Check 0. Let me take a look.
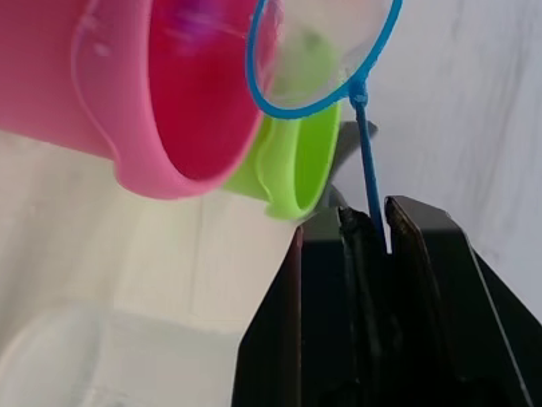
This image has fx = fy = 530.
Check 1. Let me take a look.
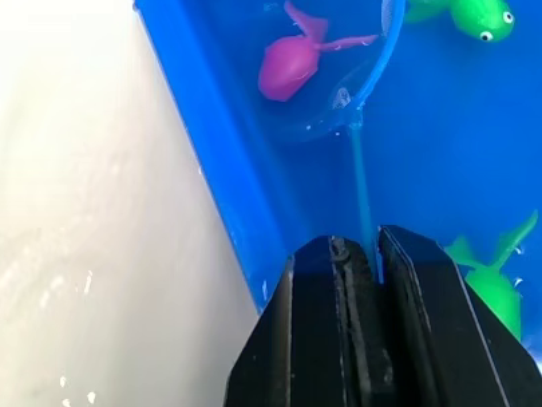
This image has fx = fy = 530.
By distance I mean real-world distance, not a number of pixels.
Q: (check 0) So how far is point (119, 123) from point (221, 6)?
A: about 0.099 metres
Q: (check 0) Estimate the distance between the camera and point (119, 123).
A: about 0.162 metres
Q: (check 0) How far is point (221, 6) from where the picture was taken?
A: about 0.235 metres
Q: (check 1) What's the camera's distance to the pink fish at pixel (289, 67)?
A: about 0.169 metres
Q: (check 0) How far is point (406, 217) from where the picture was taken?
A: about 0.074 metres
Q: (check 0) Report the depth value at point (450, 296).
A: about 0.061 metres
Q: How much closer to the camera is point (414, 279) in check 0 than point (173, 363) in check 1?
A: 0.120 metres
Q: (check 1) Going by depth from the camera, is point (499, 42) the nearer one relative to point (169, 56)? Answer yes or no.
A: no
